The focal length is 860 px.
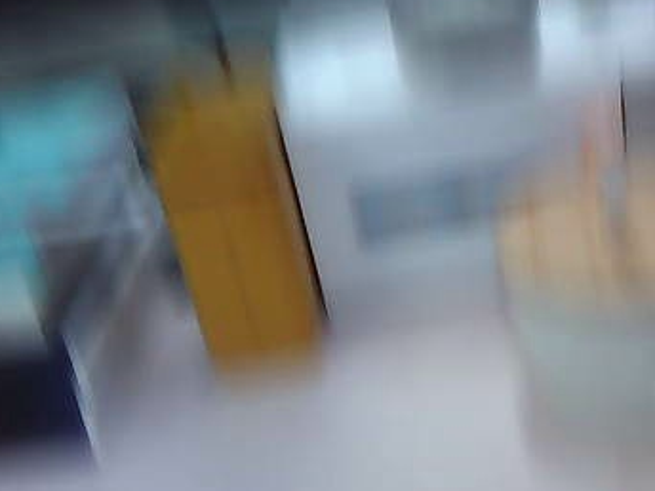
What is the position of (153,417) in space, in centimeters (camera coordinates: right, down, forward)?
(-9.2, 9.1, 46.7)

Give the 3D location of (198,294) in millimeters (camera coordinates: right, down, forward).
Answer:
(-65, 24, 443)

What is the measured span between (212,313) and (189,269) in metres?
0.028

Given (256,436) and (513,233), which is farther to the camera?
(256,436)

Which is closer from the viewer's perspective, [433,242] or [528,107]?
[528,107]

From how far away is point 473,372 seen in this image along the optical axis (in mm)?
443

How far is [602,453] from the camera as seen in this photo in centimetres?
37.8

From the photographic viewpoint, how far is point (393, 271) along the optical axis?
0.475 m

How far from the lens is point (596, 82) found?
0.419 metres

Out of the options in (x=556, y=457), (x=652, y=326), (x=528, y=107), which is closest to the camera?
(x=652, y=326)

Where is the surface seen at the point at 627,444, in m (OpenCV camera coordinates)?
(0.131, 0.087, 0.379)

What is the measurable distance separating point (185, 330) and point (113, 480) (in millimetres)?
121

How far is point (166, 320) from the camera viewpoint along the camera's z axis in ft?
1.781

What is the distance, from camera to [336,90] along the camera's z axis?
47.2 cm

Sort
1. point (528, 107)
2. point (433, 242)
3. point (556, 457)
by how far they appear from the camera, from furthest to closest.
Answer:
point (433, 242), point (528, 107), point (556, 457)

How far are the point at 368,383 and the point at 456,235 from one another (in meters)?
0.092

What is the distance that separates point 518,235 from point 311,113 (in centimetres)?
13.0

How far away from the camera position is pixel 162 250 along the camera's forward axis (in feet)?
1.818

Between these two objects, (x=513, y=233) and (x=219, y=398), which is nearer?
(x=513, y=233)

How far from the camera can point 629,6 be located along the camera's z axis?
495mm

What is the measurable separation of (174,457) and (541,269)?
8.06 inches

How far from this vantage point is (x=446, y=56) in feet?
1.404

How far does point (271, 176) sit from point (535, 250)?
129mm
